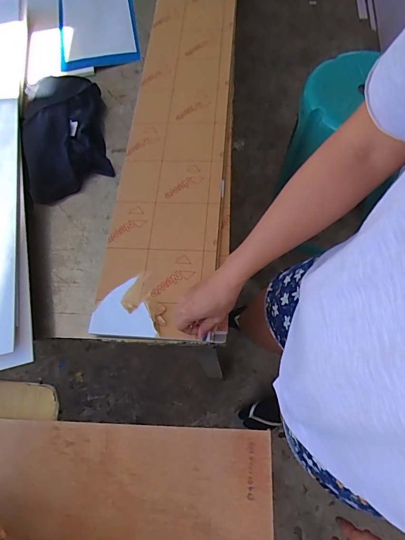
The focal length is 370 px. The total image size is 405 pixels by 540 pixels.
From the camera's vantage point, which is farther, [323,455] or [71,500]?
[71,500]

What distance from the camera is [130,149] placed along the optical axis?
0.79 m

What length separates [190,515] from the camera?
1.628 ft

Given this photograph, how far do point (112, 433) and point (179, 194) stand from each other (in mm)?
434

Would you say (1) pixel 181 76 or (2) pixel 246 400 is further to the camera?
(2) pixel 246 400

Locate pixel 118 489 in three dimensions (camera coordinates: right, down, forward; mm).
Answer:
(-119, 309, 519)

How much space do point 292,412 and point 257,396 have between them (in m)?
0.90

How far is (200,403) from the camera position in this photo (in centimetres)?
130.1

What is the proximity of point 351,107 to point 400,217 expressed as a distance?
73.4 cm

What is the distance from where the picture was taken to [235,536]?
0.48 metres

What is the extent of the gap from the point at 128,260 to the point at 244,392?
838 millimetres

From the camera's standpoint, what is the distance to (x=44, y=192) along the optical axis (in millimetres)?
759

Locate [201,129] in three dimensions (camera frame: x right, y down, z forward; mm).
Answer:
(-3, -304, 797)

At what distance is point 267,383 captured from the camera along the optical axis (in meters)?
1.31

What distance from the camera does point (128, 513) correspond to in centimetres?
50.5

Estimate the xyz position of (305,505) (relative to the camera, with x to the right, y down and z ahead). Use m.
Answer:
(0.321, 0.731, 1.145)

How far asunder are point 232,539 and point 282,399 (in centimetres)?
19.9

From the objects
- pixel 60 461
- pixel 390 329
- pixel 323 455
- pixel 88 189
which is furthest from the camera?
pixel 88 189

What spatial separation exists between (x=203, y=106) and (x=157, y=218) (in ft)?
1.00

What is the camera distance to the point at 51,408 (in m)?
0.59

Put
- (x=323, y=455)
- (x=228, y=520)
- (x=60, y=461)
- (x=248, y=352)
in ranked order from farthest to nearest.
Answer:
(x=248, y=352) > (x=60, y=461) > (x=228, y=520) > (x=323, y=455)

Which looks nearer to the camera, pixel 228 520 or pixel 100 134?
pixel 228 520

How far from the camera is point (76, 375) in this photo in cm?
139.4
